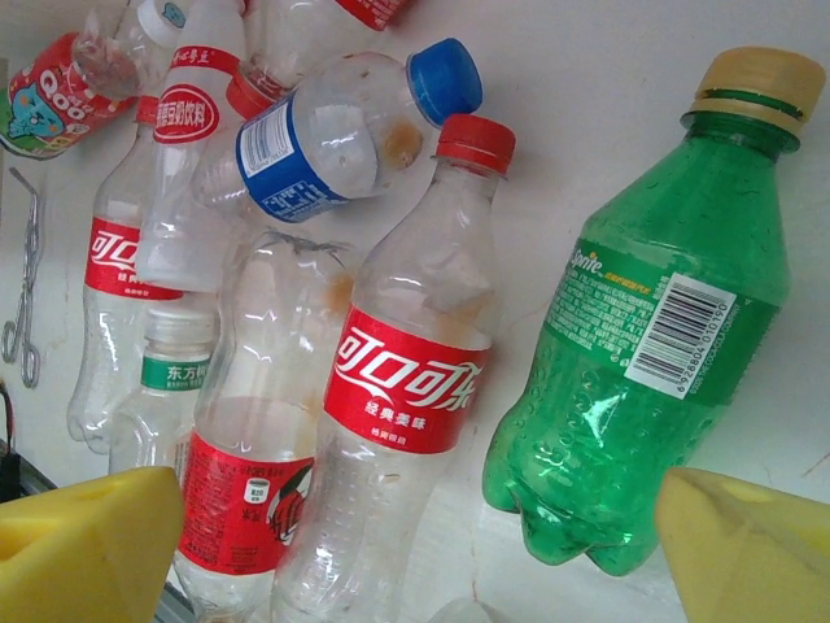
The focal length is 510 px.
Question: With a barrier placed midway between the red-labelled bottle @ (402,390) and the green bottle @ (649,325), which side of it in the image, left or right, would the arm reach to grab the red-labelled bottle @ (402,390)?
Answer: left

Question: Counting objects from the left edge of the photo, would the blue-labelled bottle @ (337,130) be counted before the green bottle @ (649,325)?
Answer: yes

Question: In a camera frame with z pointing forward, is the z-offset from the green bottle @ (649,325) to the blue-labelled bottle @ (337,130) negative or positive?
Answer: positive

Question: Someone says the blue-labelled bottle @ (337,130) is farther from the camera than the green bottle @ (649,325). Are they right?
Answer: yes

